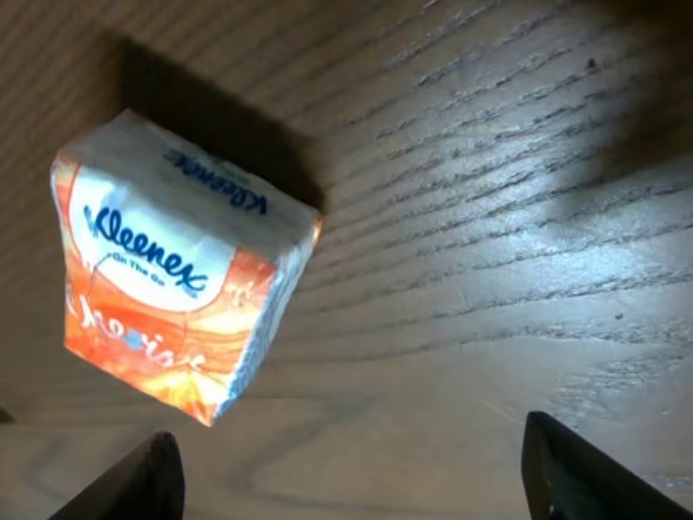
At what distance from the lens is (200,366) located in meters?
0.13

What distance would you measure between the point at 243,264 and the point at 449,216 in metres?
0.04

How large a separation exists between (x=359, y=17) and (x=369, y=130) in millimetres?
22

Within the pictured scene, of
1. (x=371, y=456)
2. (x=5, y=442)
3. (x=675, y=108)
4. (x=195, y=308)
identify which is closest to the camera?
(x=675, y=108)

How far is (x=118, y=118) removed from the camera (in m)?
0.12

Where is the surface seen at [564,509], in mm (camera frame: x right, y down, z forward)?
(32, 36, 77)

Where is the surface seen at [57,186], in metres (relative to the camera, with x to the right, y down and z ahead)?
(-0.059, -0.015, 0.109)

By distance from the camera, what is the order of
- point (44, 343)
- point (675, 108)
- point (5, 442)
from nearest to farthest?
point (675, 108), point (44, 343), point (5, 442)

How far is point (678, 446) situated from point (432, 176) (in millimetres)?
93

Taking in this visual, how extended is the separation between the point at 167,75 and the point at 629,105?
0.09 meters

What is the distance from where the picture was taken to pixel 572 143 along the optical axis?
0.10 meters

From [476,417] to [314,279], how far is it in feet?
0.20

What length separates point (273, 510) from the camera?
23.6 centimetres

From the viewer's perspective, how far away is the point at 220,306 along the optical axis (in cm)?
11.3

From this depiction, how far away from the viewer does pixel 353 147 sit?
11.5 centimetres

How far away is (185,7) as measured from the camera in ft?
0.36

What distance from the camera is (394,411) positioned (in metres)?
0.16

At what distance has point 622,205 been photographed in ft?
0.34

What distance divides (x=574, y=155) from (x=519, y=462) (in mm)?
98

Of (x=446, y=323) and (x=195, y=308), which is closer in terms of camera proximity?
(x=195, y=308)

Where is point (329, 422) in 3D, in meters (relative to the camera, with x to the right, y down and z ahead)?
(-0.006, 0.055, 0.179)

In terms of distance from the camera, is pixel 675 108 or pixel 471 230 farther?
pixel 471 230

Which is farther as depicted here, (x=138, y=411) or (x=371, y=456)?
(x=138, y=411)
